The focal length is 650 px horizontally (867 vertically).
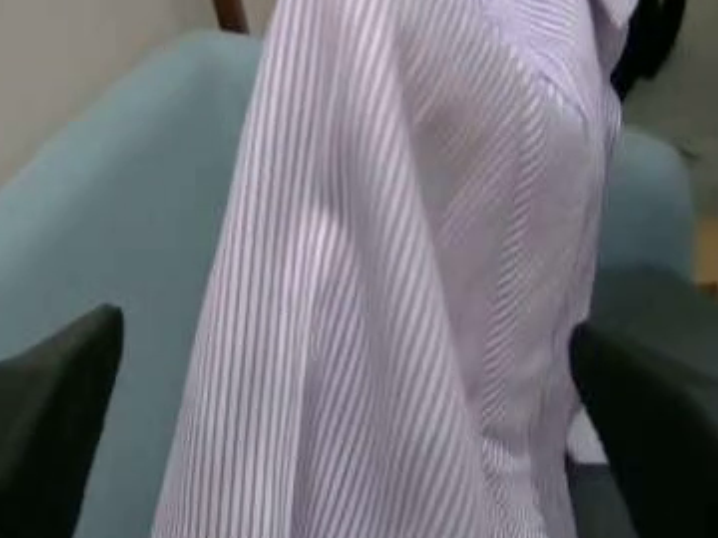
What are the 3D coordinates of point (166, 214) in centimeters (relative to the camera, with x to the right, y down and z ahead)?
(-25.5, -5.4, 84.1)

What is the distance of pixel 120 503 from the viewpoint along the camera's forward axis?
0.733 meters

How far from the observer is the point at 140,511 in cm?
75.7

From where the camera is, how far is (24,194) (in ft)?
2.288

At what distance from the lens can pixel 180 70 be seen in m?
0.913

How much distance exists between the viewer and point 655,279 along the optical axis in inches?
34.62

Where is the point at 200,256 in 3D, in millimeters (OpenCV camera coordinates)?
(-222, -13, 886)

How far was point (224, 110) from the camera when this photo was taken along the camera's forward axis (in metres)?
0.954

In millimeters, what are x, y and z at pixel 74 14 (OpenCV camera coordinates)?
(-382, -256, 856)

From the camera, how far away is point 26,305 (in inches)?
25.34

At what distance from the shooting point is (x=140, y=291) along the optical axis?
0.789 m

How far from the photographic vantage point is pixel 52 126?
807 mm
